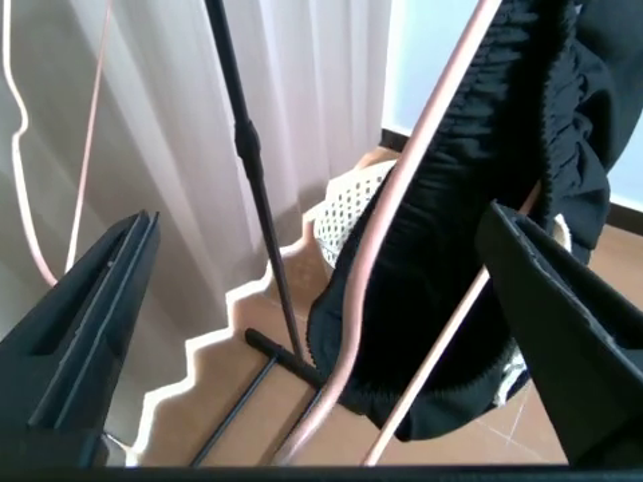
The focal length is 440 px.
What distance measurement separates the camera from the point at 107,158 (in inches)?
30.26

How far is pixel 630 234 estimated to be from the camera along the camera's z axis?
1494mm

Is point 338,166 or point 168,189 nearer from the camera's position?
point 168,189

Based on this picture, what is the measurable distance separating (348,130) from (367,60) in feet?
0.761

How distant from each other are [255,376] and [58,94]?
35.10 inches

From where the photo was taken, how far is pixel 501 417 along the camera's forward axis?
3.781 ft

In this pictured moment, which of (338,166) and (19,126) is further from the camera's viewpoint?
(338,166)

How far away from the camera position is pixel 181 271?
1.076 metres

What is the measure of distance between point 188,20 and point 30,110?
0.320m

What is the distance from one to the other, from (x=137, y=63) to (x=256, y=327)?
84.7 centimetres

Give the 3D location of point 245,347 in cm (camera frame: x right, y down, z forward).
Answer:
(-23.1, 32.1, 131.2)

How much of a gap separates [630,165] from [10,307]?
1632mm

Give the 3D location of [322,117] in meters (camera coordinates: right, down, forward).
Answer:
(-0.002, -0.379, 1.346)

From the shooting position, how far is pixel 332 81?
1.311 meters

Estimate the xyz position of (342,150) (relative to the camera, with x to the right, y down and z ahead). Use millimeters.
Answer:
(69, -322, 1574)

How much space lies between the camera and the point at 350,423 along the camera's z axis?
1150mm

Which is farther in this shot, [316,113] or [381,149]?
[381,149]

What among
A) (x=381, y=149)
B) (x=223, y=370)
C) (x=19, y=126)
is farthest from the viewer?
(x=381, y=149)

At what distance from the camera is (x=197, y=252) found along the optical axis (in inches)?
43.75

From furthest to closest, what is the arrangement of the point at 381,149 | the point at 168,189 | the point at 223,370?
the point at 381,149, the point at 223,370, the point at 168,189

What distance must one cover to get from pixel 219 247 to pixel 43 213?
22.48 inches

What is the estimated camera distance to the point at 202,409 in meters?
1.198

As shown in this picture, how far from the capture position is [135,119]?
781 mm
